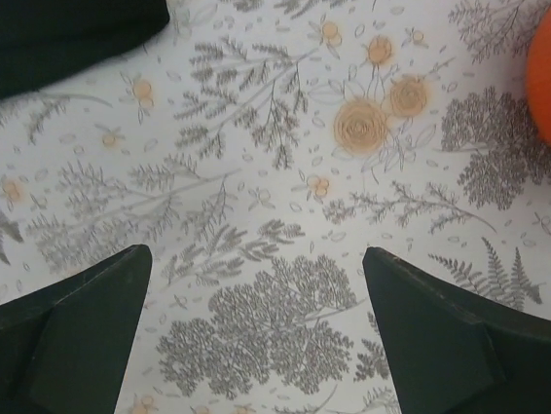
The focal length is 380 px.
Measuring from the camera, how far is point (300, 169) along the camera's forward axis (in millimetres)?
277

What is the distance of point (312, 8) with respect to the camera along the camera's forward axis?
0.269m

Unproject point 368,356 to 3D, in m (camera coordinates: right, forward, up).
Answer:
(0.071, 0.292, -0.113)

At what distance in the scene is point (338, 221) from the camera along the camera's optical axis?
0.926 ft

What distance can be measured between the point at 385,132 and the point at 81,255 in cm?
23.8

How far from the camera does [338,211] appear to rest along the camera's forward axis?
0.282 metres

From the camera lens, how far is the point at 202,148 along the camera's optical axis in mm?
270

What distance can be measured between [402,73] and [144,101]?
0.185 metres

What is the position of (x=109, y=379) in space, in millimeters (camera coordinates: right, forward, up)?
(-49, 110, -51)

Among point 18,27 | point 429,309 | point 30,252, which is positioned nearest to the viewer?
point 429,309

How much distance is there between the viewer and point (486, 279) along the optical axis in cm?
29.5

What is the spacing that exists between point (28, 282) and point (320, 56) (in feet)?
0.870

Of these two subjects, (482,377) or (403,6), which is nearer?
(482,377)

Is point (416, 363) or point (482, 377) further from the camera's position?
point (416, 363)

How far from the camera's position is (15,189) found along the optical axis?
0.261m

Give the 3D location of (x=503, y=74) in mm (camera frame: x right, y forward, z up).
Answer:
(167, 284, 97)

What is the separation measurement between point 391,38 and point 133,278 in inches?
9.62

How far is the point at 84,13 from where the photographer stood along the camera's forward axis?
237 millimetres

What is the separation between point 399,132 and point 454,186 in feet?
0.189

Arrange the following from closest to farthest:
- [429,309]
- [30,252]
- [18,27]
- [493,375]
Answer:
1. [493,375]
2. [429,309]
3. [18,27]
4. [30,252]

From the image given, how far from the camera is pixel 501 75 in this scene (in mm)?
284

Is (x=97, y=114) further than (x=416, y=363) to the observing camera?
Yes

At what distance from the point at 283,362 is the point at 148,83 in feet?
0.743
